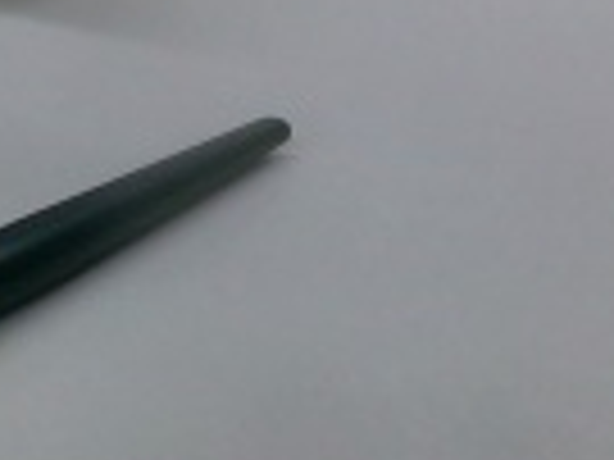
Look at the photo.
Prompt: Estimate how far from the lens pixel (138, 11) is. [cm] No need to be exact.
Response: 32 cm

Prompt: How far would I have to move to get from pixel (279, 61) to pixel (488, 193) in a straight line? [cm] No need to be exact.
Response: 8 cm

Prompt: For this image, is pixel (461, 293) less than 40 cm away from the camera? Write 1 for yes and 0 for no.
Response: 1

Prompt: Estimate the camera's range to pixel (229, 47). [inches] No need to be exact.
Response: 12 in

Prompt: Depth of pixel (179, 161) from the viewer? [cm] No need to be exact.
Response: 25 cm

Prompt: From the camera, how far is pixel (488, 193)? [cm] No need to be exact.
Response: 26 cm

